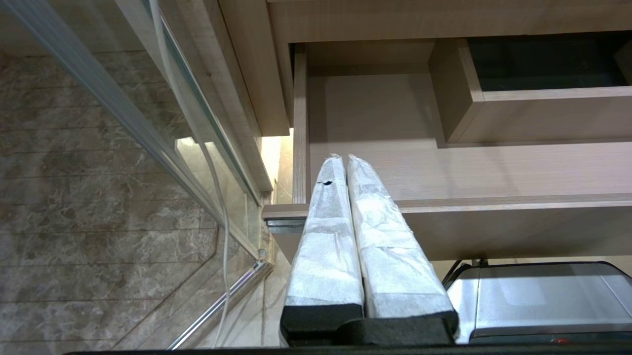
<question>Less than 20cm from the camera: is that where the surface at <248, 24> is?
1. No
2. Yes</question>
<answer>1</answer>
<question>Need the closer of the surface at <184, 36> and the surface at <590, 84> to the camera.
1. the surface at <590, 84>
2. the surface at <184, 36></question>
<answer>2</answer>
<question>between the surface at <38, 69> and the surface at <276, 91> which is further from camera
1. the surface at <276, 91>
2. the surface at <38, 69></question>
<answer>2</answer>
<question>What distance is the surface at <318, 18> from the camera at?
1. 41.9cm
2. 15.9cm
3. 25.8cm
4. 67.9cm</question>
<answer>1</answer>
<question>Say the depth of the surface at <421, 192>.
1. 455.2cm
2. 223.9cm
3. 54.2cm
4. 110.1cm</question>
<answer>3</answer>
